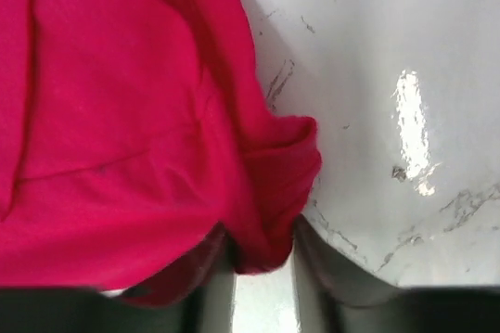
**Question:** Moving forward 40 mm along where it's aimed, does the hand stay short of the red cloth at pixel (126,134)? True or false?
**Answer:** False

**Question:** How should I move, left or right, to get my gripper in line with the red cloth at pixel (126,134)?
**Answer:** Easy: left.

